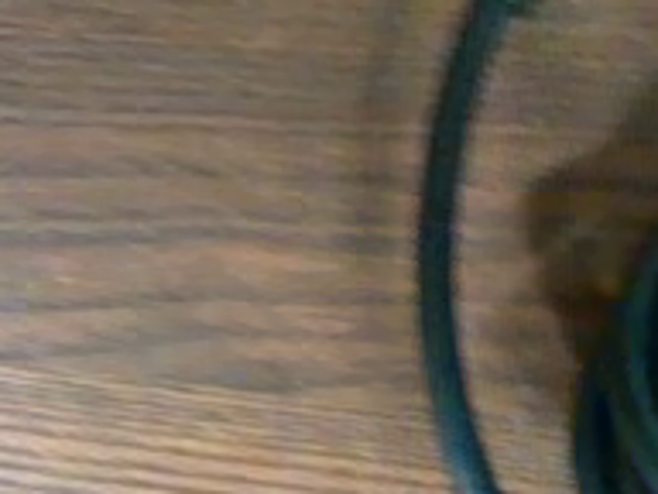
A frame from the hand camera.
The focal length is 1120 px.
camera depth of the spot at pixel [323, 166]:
16.2 centimeters
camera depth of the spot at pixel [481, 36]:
15.5 centimeters
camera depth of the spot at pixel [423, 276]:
15.6 centimeters
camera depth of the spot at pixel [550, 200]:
15.9 centimeters
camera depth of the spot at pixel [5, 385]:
17.1 centimeters
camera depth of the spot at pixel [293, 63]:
16.2 centimeters
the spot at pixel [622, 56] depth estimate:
15.6 centimeters
